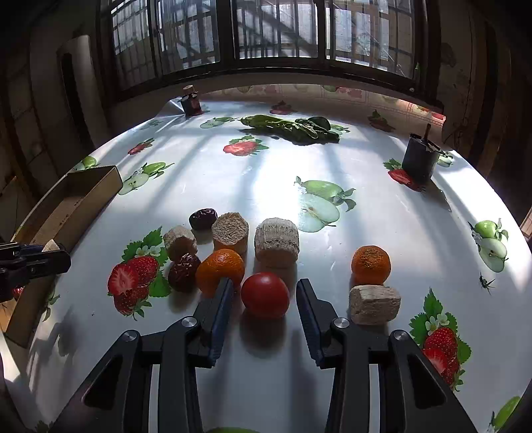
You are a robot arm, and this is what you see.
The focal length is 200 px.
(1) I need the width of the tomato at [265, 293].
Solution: Around 2.9 cm across.
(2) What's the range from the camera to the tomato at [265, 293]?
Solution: Somewhere near 11.6 cm.
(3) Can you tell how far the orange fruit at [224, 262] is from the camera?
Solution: Close to 13.0 cm.
